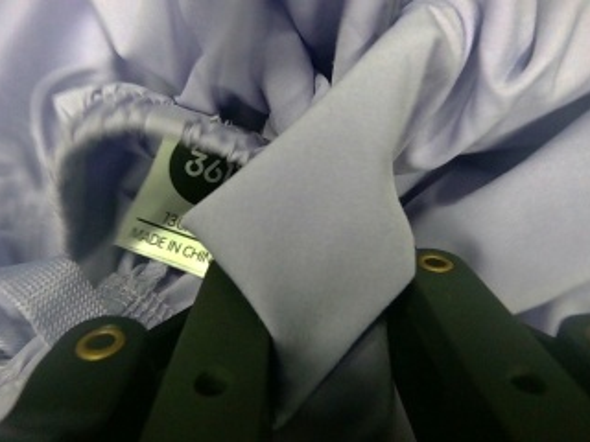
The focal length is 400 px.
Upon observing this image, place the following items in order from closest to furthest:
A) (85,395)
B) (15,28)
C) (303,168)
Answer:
(85,395) < (303,168) < (15,28)

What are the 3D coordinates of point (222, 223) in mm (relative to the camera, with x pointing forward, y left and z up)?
(70, 13, 0)

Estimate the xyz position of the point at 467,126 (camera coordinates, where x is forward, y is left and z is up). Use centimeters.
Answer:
(8.5, -3.7, 2.0)

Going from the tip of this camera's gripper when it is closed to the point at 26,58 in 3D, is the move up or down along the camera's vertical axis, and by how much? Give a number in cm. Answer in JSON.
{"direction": "up", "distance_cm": 4.8}

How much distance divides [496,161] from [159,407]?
3.63 inches

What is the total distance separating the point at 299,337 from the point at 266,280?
0.011m

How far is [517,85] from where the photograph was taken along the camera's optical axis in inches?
3.12

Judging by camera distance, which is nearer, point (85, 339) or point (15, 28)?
point (85, 339)

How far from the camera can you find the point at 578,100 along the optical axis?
3.28 inches

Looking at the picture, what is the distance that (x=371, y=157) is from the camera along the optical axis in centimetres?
7.2

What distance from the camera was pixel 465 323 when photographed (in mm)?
61

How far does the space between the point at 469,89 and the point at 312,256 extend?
5.0 cm

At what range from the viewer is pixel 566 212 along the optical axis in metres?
0.083

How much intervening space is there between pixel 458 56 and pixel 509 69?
0.039 ft

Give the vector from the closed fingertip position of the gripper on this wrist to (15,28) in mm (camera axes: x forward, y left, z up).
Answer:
(16, 91, 56)

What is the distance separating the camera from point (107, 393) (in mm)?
50

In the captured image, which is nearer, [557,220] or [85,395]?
[85,395]

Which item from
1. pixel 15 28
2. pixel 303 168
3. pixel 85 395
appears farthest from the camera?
pixel 15 28

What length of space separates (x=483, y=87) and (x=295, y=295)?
5.7 cm

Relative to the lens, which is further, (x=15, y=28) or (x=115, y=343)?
(x=15, y=28)

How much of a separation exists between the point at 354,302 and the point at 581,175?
0.055 meters

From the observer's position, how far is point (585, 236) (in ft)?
0.269

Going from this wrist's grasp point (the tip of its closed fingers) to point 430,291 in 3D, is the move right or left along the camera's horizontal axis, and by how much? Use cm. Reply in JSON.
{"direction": "right", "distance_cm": 1.9}

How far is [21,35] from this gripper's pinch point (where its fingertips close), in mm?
106

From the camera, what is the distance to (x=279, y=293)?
0.068 m

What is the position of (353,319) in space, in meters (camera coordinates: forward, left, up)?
(0.070, -0.010, -0.017)

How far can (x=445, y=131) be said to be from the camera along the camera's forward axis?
87 millimetres
